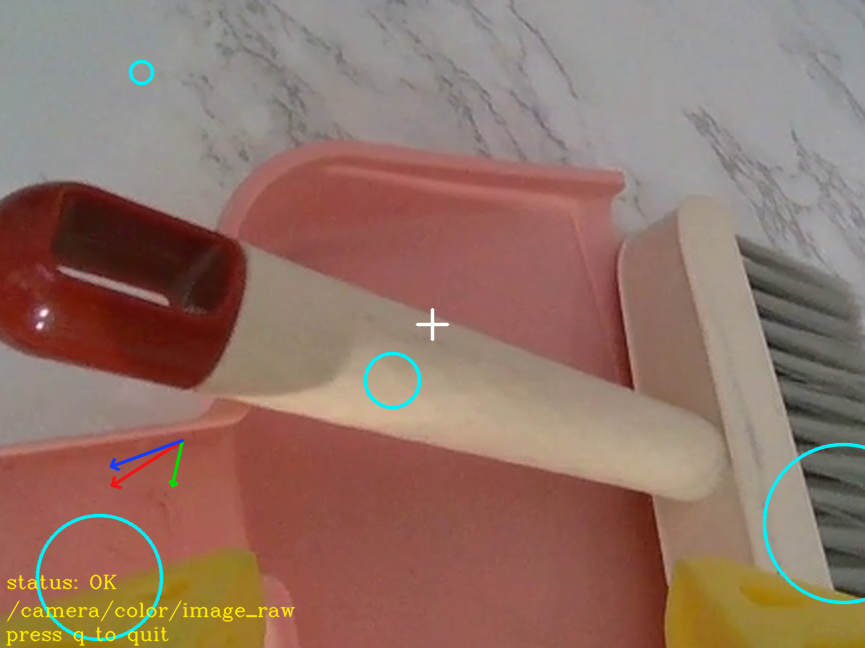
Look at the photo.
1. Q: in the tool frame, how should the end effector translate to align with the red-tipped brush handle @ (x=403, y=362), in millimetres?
10 mm left, 9 mm up
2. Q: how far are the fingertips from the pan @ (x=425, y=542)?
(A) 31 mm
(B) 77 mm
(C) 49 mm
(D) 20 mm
(B) 77 mm
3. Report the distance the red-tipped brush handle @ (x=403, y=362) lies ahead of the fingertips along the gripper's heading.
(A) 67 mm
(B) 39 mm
(B) 39 mm
